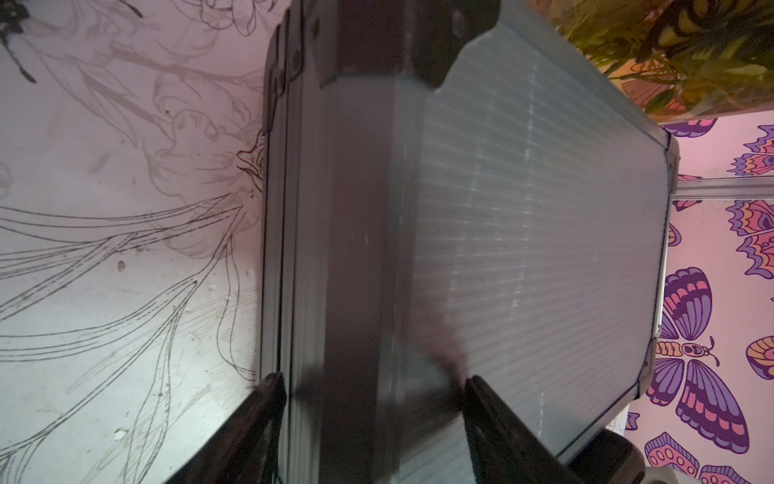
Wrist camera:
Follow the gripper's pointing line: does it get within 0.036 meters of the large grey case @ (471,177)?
No.
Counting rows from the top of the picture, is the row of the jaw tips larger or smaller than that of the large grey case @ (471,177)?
The row number is larger for the jaw tips.
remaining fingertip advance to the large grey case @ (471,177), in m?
0.017 meters from the fingertips.
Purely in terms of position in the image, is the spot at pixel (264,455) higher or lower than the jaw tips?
The spot at pixel (264,455) is lower in the image.
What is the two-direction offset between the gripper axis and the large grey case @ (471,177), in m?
The gripper should go 0.029 meters right and 0.066 meters up.
